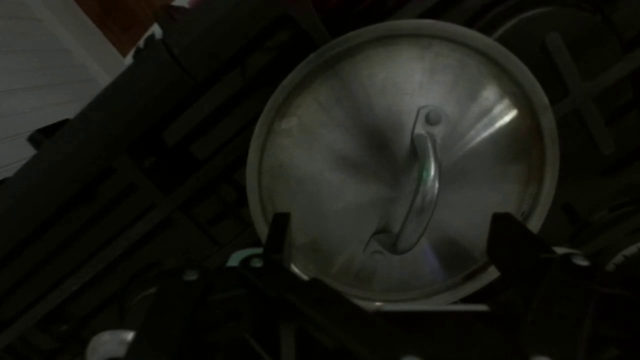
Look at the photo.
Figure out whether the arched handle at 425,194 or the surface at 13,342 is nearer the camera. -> The arched handle at 425,194
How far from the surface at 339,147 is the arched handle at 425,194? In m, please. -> Approx. 0.064 m
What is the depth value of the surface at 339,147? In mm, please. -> Approx. 228 mm
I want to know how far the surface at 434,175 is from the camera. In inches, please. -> Approx. 7.5 in
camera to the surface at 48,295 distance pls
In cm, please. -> Approx. 28.5 cm
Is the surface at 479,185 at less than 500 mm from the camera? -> Yes
